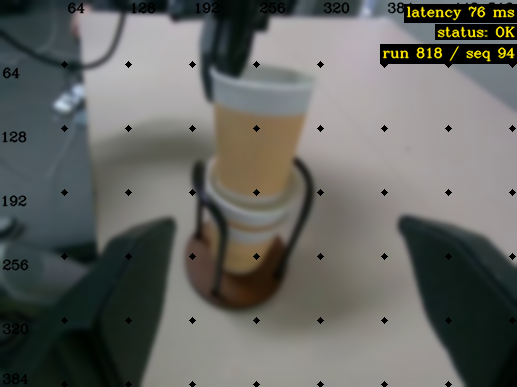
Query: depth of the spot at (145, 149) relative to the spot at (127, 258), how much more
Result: 13.4 inches.
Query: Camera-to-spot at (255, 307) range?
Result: 11.7 inches.
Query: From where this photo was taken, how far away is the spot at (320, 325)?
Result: 11.6 inches.
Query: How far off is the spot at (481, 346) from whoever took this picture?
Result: 2.6 inches.
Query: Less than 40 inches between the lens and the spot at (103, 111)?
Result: Yes.
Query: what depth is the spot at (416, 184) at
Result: 17.6 inches.
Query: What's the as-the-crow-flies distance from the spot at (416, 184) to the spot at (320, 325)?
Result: 10.4 inches.
